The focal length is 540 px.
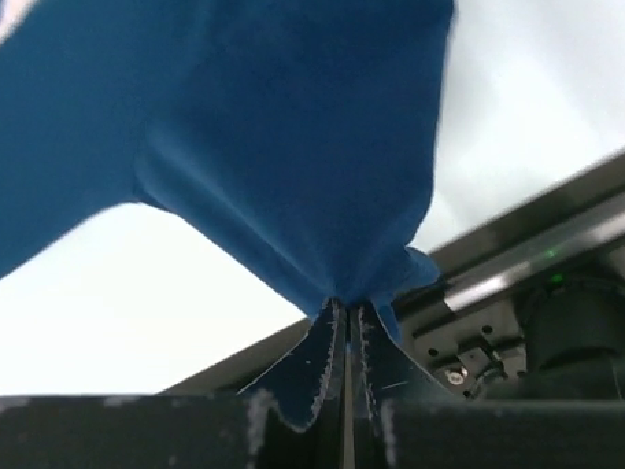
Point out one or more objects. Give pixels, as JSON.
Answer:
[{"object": "navy cloth", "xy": [318, 144]}]

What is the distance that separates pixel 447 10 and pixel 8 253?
33.2 cm

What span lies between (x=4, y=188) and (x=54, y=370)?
21.2 centimetres

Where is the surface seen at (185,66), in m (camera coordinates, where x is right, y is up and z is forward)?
(-0.068, 0.089, 0.289)

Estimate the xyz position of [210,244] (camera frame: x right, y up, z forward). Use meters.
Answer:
(-0.072, -0.006, 0.374)

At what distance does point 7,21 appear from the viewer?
306mm

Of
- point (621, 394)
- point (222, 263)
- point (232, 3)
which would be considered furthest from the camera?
point (222, 263)

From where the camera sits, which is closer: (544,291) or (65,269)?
(544,291)

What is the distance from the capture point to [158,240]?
38.5cm

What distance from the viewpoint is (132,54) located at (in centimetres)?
29.6

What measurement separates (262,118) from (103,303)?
0.234 m

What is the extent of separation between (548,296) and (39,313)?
40.1cm

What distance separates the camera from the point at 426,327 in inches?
13.58

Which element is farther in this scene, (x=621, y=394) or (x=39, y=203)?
(x=39, y=203)

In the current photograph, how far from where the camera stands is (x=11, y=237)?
0.378 meters

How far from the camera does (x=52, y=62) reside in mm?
308

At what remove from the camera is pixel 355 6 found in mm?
255

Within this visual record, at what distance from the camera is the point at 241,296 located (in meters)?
0.389
